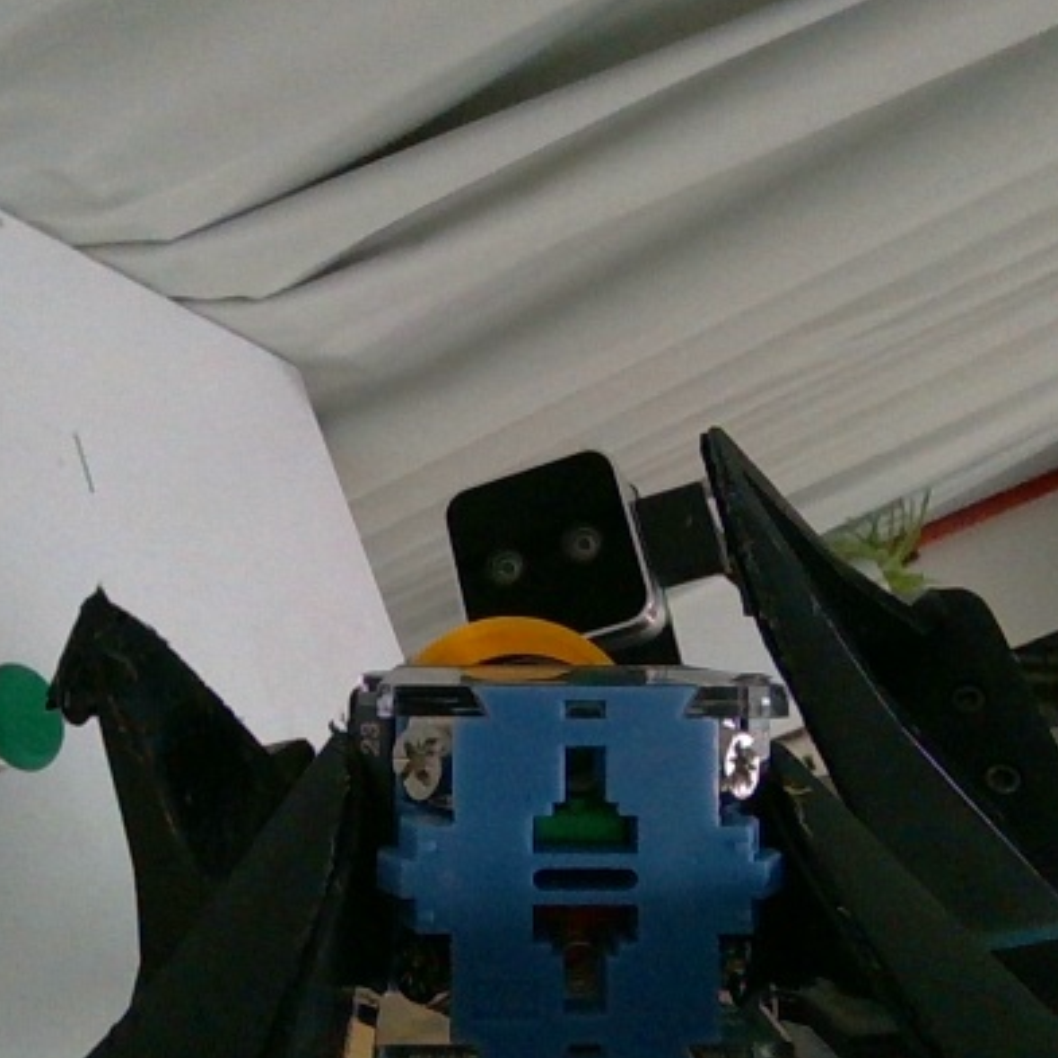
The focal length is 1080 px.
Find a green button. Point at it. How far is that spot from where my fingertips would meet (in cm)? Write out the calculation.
Where the fingertips would meet: at (543, 739), depth ≈ 10.2 cm
Green button: at (20, 728), depth ≈ 36.4 cm
Forward = object depth - fingertip depth = 36.4 - 10.2 = 26.2 cm
Right of the fingertips ≈ -15.5 cm
Down from the fingertips ≈ 5.2 cm
Total distance = √(forward² + right² + down²) = √(26.2² + (-15.5)² + 5.2²) = 30.9 cm
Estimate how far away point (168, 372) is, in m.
0.736
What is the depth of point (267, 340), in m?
0.854
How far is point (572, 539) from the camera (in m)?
0.222
